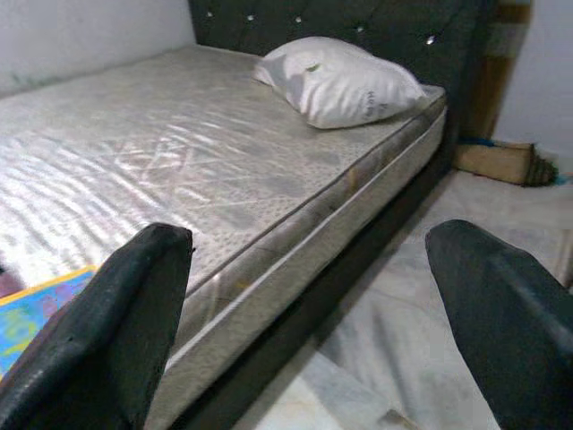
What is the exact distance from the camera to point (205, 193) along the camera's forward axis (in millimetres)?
707

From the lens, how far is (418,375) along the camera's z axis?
2.698 feet

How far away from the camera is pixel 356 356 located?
859mm

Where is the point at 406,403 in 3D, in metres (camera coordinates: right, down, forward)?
(0.259, 0.406, 0.778)

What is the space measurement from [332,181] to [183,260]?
718 millimetres

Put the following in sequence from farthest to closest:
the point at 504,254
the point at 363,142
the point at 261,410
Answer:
1. the point at 363,142
2. the point at 261,410
3. the point at 504,254

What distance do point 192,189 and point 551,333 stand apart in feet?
2.207

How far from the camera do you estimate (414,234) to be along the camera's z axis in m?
1.188

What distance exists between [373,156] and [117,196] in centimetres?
58.8

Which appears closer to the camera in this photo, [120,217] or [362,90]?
[120,217]

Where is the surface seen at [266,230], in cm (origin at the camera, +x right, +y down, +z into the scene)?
(-3.6, 3.2, 67.0)

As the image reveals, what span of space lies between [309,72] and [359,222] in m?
0.462

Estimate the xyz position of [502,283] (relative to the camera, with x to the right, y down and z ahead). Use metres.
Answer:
(0.042, 0.014, 0.071)

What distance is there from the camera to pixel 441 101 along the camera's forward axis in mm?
1182

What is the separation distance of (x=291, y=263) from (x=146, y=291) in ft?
2.133

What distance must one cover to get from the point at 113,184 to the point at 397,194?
2.554 ft

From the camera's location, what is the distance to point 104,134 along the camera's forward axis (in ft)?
2.936

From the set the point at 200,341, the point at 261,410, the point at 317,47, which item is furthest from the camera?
the point at 317,47

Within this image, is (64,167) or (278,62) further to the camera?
(278,62)

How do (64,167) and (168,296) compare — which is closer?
(168,296)

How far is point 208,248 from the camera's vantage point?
58.8cm

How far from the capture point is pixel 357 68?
3.375 ft

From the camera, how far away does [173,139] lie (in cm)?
86.7
